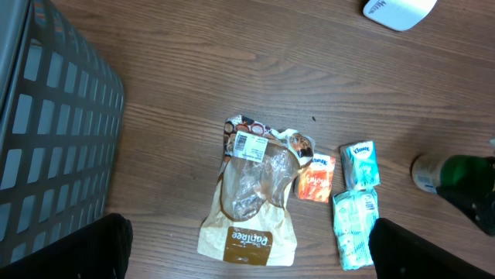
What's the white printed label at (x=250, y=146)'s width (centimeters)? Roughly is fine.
5 centimeters.
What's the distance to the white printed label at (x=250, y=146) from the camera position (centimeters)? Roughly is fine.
38 centimeters.
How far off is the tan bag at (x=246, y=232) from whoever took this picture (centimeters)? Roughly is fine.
37 centimeters.
